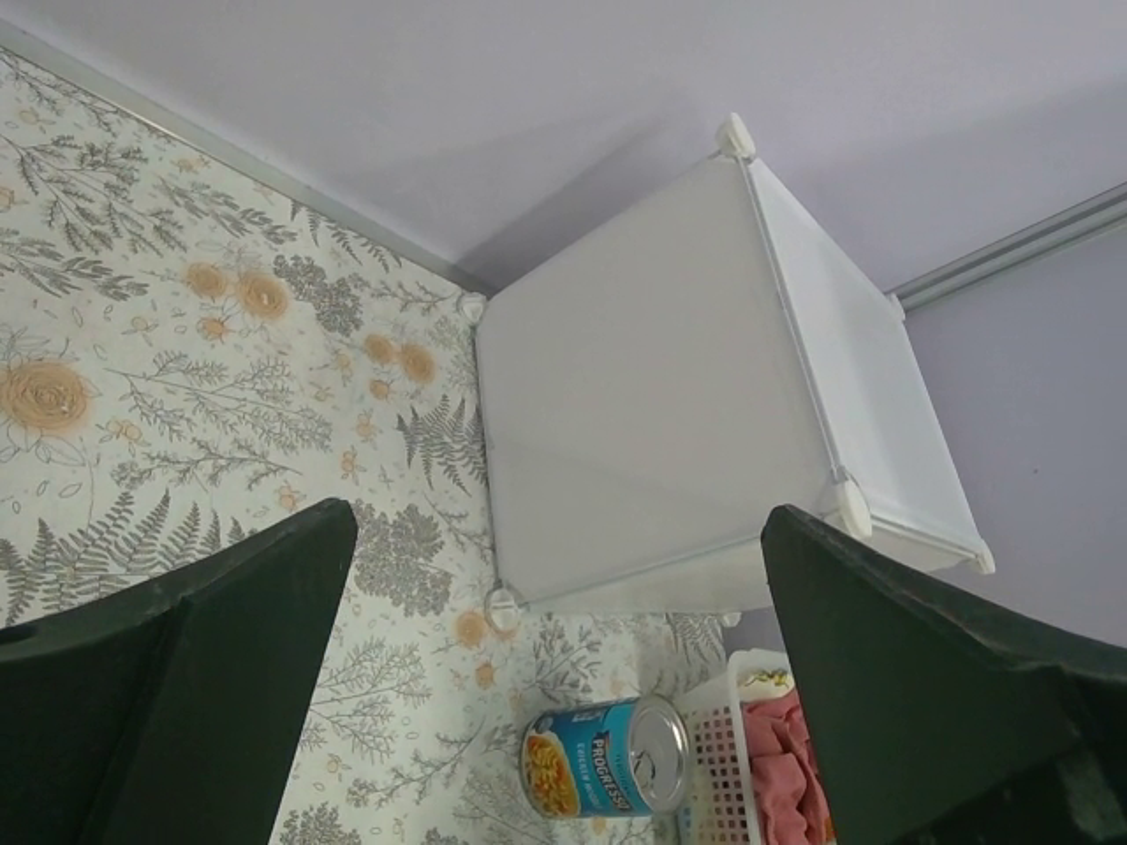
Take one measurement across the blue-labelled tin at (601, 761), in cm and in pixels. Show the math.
True span: about 13.3 cm
Edges: (521, 772), (687, 750)
Apparent span = sqrt((687 - 521)^2 + (772 - 750)^2) = 167 px
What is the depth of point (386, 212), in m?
0.65
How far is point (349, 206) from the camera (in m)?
0.63
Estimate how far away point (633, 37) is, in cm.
51.5
